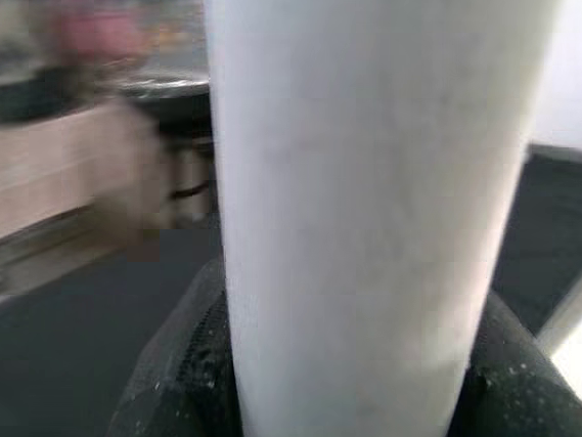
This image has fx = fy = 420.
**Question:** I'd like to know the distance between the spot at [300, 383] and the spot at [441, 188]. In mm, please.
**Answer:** ~31 millimeters

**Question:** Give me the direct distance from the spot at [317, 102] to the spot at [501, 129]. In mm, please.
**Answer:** ~23 millimeters

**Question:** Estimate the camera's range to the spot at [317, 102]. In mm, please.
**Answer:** ~48 millimeters

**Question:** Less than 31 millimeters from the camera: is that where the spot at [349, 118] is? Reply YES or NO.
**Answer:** NO

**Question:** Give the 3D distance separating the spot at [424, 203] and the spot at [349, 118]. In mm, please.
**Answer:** ~15 millimeters

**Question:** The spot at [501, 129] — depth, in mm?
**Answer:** ~50 millimeters

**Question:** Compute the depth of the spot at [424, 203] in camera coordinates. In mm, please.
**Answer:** ~52 millimeters

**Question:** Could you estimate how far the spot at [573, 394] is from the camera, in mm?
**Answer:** ~58 millimeters

